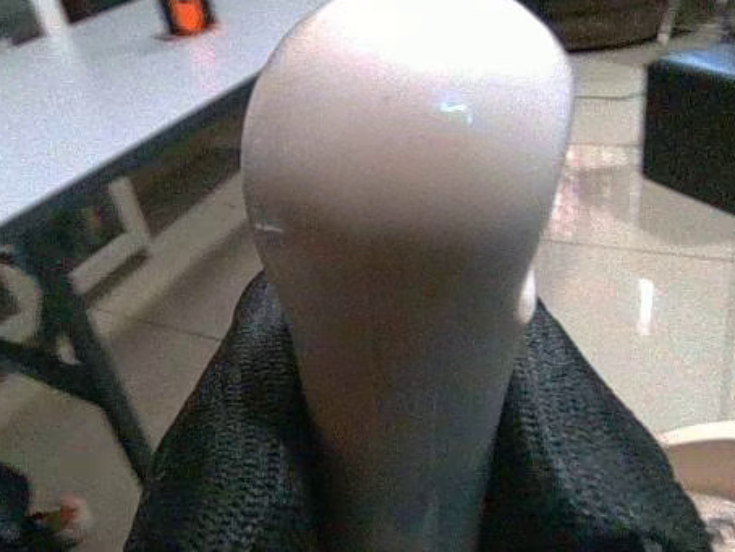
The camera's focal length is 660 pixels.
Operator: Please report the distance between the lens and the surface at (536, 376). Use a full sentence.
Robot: The scene depth at the surface at (536, 376) is 6.7 centimetres.
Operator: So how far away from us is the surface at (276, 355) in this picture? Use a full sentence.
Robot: The surface at (276, 355) has a depth from the camera of 6.7 centimetres.
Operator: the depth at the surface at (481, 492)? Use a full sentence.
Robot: From where the picture was taken, the surface at (481, 492) is about 6.8 centimetres away.
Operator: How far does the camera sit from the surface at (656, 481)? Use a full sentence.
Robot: The range from the camera to the surface at (656, 481) is 6.1 centimetres.
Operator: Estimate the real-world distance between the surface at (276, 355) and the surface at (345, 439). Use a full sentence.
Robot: The surface at (276, 355) and the surface at (345, 439) sit about 1.1 centimetres from each other.
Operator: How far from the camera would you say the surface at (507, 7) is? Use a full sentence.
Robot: The z-distance from the camera to the surface at (507, 7) is 6.4 centimetres.
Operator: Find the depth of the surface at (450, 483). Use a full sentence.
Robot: From the lens, the surface at (450, 483) is about 6.3 centimetres away.
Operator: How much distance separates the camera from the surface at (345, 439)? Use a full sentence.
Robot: Seen from the camera, the surface at (345, 439) lies at a depth of 6.1 centimetres.
